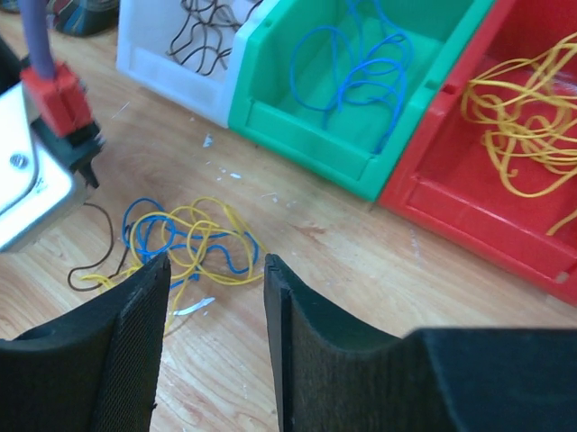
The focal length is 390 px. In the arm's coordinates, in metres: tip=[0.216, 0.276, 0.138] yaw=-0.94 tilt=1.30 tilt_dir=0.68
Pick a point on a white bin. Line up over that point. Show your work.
White bin: pixel (153, 18)
Where the gripper would land: (256, 320)
Gap right in the picture ≈ -0.075 m
Gap up in the picture ≈ 0.241 m
Picture right, in the arm's axes = (cos(yaw), sin(yaw)) = (cos(-0.94), sin(-0.94)) = (0.590, -0.808)
Picture up, in the arm's axes = (-sin(yaw), cos(yaw)) = (0.808, 0.590)
Move = gap right * picture right + gap up * picture up = -0.075 * (0.590, -0.808) + 0.241 * (0.808, 0.590) = (0.150, 0.203) m
Goal = tip + move = (0.216, 0.276) + (0.150, 0.203) = (0.366, 0.479) m
Length of the move = sqrt(0.150^2 + 0.203^2) = 0.252 m
Already lined up (within 0.02 m)? 0.252 >= 0.02, so no
